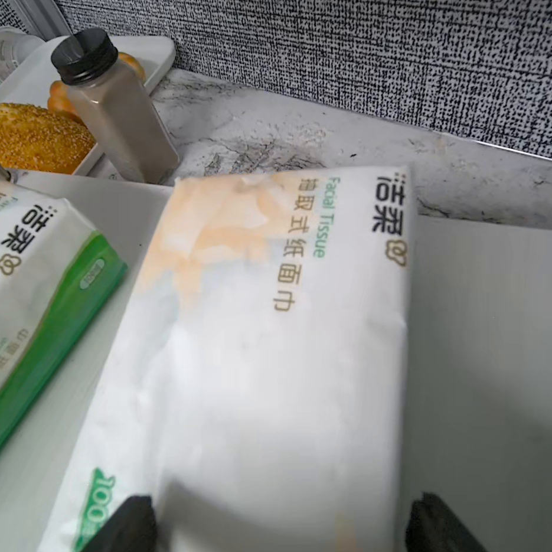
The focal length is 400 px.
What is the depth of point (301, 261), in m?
0.109
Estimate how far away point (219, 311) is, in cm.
10.6
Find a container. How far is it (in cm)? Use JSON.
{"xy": [110, 98], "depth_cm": 28.0}
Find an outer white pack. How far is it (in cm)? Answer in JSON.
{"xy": [244, 421], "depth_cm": 9.0}
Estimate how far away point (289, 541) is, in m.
0.079
